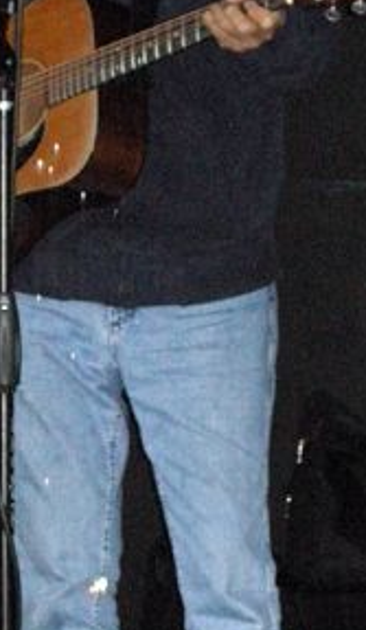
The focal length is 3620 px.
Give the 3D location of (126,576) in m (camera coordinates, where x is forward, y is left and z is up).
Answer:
(8.13, 0.13, -0.59)

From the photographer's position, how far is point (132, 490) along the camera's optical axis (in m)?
8.09

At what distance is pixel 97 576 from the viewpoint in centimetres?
538

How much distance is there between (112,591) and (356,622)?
218cm

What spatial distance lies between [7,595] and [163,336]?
1147 mm

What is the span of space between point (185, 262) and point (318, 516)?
2.36m

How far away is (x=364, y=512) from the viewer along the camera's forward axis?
24.6ft

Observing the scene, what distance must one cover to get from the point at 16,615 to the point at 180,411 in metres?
0.96

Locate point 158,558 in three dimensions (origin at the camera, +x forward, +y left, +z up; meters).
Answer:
(7.72, 0.05, -0.52)

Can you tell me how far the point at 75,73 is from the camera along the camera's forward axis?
5.26 metres

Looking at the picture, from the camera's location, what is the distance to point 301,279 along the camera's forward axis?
799cm

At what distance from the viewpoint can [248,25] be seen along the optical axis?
474cm

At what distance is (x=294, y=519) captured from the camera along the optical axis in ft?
24.9

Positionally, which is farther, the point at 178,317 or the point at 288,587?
the point at 288,587

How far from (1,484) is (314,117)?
12.9ft

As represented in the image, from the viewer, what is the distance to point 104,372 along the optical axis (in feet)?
17.6

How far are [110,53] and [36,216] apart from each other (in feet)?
0.91

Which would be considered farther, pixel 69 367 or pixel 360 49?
pixel 360 49

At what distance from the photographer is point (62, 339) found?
5.33 m

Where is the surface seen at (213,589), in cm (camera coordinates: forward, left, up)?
(515, -4, -39)

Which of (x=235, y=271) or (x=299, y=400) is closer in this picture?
(x=235, y=271)
